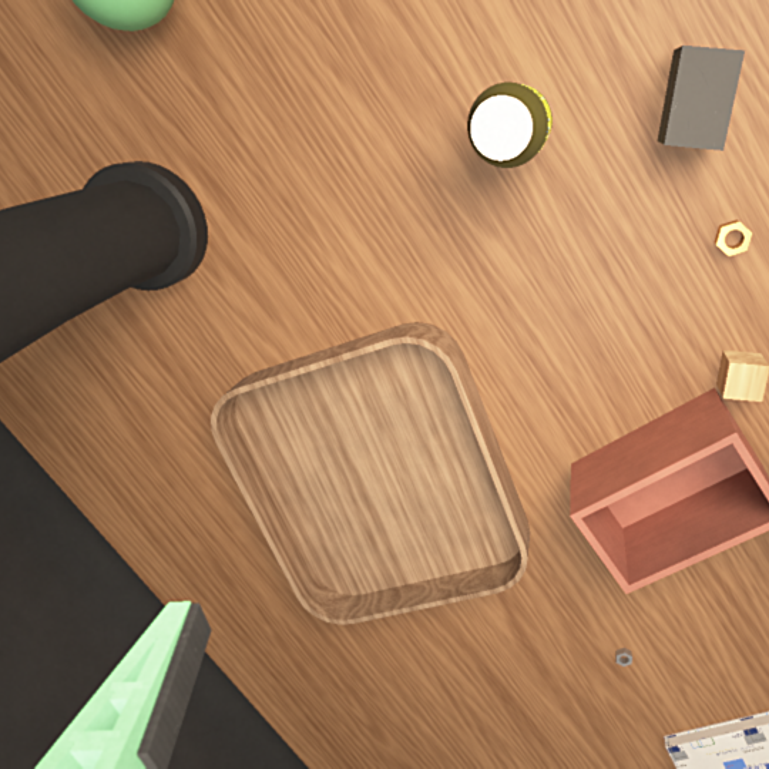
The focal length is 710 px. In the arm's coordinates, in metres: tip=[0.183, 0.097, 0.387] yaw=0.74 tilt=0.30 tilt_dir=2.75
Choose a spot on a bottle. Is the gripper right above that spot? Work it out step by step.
Bottle: pixel (509, 124)
Where the gripper would land: (554, 229)
Offset right in the image ≈ -0.019 m
Offset up in the image ≈ 0.071 m
Image right, in the arm's axes = (cos(yaw), sin(yaw)) = (cos(0.74), sin(0.74)) = (0.738, 0.674)
Image up, in the arm's axes = (-sin(yaw), cos(yaw)) = (-0.674, 0.738)
Move = offset right × image right + offset up × image up = -0.019 × (0.738, 0.674) + 0.071 × (-0.674, 0.738) = (-0.062, 0.040) m
Target = tip + move = (0.183, 0.097) + (-0.062, 0.040) = (0.121, 0.137) m
Distance to move = √((-0.062)² + 0.040²) = 0.074 m
Lined up (within 0.02 m)? 0.074 ≥ 0.02, so no
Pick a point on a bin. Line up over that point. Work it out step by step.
Bin: pixel (678, 501)
Where the gripper would land: (554, 229)
Offset right in the image ≈ 0.094 m
Offset up in the image ≈ -0.207 m
Image right, in the arm's axes = (cos(yaw), sin(yaw)) = (cos(0.74), sin(0.74)) = (0.738, 0.674)
Image up, in the arm's axes = (-sin(yaw), cos(yaw)) = (-0.674, 0.738)
Move = offset right × image right + offset up × image up = 0.094 × (0.738, 0.674) + (-0.207) × (-0.674, 0.738) = (0.209, -0.089) m
Target = tip + move = (0.183, 0.097) + (0.209, -0.089) = (0.392, 0.008) m
Distance to move = √(0.209² + (-0.089)²) = 0.227 m
Lined up to begin with (within 0.02 m)? 0.227 ≥ 0.02, so no
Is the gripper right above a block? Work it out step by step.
Block: pixel (699, 97)
Where the gripper would land: (554, 229)
Offset right in the image ≈ 0.083 m
Offset up in the image ≈ 0.079 m
Image right, in the arm's axes = (cos(yaw), sin(yaw)) = (cos(0.74), sin(0.74)) = (0.738, 0.674)
Image up, in the arm's axes = (-sin(yaw), cos(yaw)) = (-0.674, 0.738)
Move = offset right × image right + offset up × image up = 0.083 × (0.738, 0.674) + 0.079 × (-0.674, 0.738) = (0.008, 0.114) m
Target = tip + move = (0.183, 0.097) + (0.008, 0.114) = (0.191, 0.211) m
Distance to move = √(0.008² + 0.114²) = 0.114 m
Lined up (within 0.02 m)? 0.114 ≥ 0.02, so no
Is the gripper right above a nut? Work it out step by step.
Nut: pixel (739, 244)
Where the gripper would land: (554, 229)
Offset right in the image ≈ 0.119 m
Offset up in the image ≈ -0.012 m
Image right, in the arm's axes = (cos(yaw), sin(yaw)) = (cos(0.74), sin(0.74)) = (0.738, 0.674)
Image up, in the arm's axes = (-sin(yaw), cos(yaw)) = (-0.674, 0.738)
Move = offset right × image right + offset up × image up = 0.119 × (0.738, 0.674) + (-0.012) × (-0.674, 0.738) = (0.096, 0.071) m
Target = tip + move = (0.183, 0.097) + (0.096, 0.071) = (0.279, 0.168) m
Distance to move = √(0.096² + 0.071²) = 0.119 m
Lined up (within 0.02 m)? 0.119 ≥ 0.02, so no
